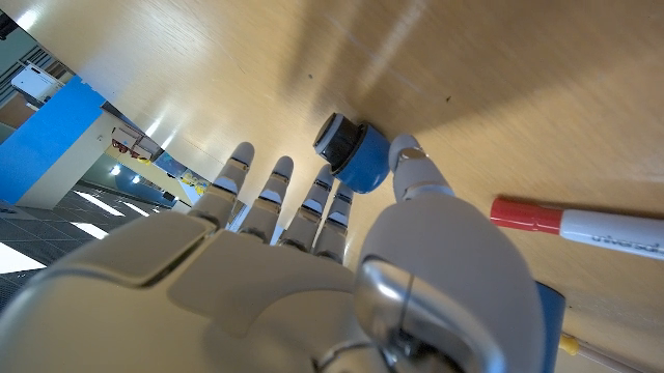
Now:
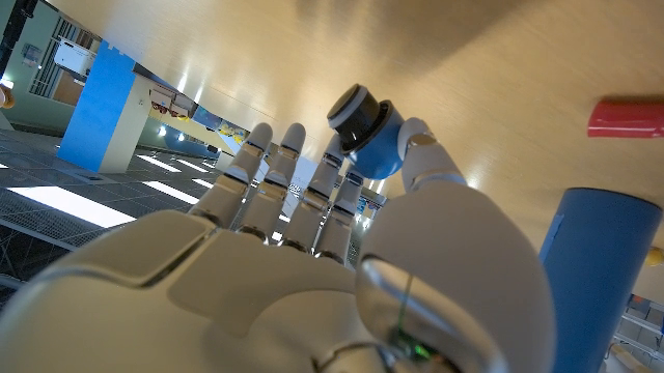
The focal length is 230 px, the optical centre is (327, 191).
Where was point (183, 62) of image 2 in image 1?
[157, 110]
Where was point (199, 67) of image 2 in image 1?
[174, 118]
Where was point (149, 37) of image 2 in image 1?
[128, 82]
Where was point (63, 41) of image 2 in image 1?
[30, 67]
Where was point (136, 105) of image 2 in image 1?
[93, 139]
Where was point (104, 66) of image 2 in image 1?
[69, 97]
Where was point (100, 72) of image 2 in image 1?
[62, 101]
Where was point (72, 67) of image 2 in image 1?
[29, 91]
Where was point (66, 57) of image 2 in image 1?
[27, 81]
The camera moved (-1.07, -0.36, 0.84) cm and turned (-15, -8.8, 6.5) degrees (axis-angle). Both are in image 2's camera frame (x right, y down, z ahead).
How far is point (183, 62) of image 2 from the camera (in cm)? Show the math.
Match in image 1: (157, 110)
Lens distortion: small, but non-square pixels can throw off triangulation
Depth ~ 46.0 cm
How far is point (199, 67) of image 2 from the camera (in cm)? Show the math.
Match in image 1: (174, 118)
Lens distortion: small, but non-square pixels can throw off triangulation
Depth ~ 43.9 cm
